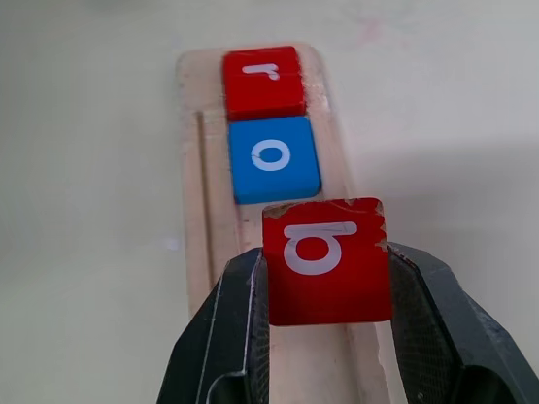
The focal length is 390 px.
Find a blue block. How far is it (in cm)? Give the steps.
Location: (274, 167)
Edges: (231, 164), (314, 155)
Span in pixels = sqrt((314 - 231)**2 + (164 - 155)**2) = 83 px
Physical span ~ 3.2 cm
Distance = focal length * physical span / span in pixels = 390 * 3.2 / 83 = 15.0 cm
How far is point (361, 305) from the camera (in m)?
0.09
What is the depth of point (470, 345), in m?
0.06
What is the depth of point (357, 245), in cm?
9.6
